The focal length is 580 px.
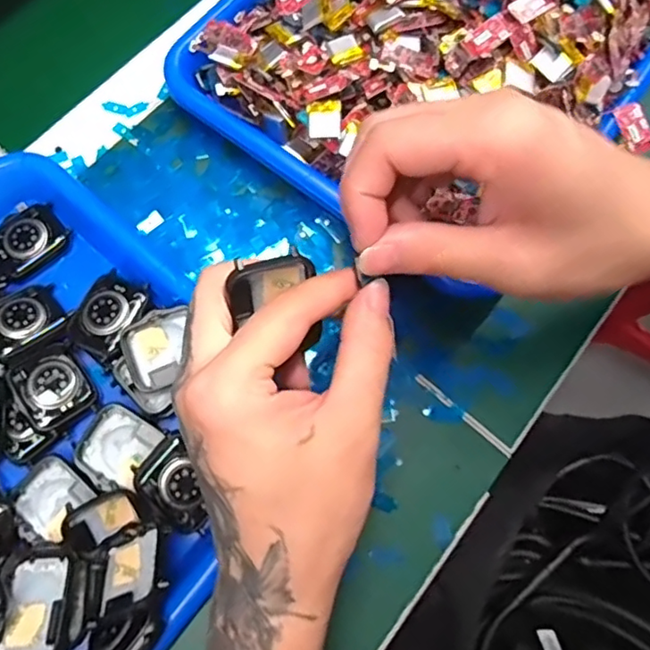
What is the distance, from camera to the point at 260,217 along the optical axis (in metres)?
0.351

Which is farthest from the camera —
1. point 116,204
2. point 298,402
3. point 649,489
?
point 649,489

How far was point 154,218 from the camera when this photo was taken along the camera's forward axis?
0.341m

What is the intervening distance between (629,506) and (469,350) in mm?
157

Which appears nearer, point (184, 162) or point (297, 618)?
point (297, 618)

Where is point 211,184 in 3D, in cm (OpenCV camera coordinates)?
(-7.3, -9.0, 35.7)

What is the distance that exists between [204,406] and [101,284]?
15.6 centimetres

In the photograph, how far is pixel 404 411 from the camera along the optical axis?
1.100ft

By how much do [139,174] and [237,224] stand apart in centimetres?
7.2

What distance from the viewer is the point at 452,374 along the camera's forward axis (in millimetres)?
344

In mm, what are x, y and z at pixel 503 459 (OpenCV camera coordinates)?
(93, 69, 335)

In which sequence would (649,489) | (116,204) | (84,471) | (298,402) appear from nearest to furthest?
(298,402) < (84,471) < (116,204) < (649,489)

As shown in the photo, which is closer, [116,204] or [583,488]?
[116,204]

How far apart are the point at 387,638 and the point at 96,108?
34.8 cm

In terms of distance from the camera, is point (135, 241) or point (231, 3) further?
point (231, 3)

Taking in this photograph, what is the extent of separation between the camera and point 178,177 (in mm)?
355

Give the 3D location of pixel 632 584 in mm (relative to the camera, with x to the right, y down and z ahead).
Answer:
(180, 149, 391)

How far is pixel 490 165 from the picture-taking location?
19.5 centimetres

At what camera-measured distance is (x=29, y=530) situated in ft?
0.979

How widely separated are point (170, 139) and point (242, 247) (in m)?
0.092

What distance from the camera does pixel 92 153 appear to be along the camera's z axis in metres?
0.352

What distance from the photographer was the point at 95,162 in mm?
352

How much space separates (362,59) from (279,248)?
12.3cm
